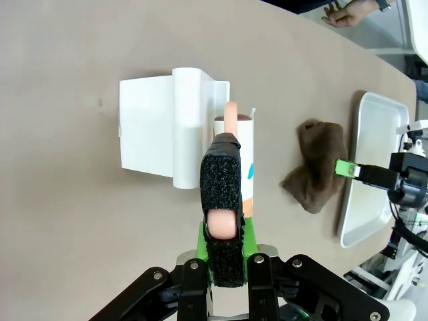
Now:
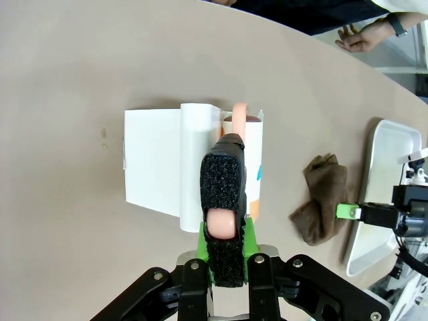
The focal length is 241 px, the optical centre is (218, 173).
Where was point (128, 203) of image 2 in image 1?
[123, 169]
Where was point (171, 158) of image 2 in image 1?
[164, 119]
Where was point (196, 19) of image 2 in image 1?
out of view
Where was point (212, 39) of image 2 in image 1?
[200, 15]
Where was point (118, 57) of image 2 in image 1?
[113, 34]
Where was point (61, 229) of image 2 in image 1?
[60, 199]
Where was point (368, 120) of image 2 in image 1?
[354, 92]
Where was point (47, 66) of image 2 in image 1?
[46, 44]
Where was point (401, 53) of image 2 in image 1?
[389, 36]
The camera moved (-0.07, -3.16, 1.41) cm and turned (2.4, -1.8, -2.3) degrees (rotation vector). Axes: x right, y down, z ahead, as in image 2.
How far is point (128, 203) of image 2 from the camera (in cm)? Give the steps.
Same point in image 1: (123, 169)
Lens distortion: too large to triangulate
Depth ~ 27.0 cm
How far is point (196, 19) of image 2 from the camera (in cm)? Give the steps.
Same point in image 1: out of view, so can't triangulate
Depth ~ 25.1 cm
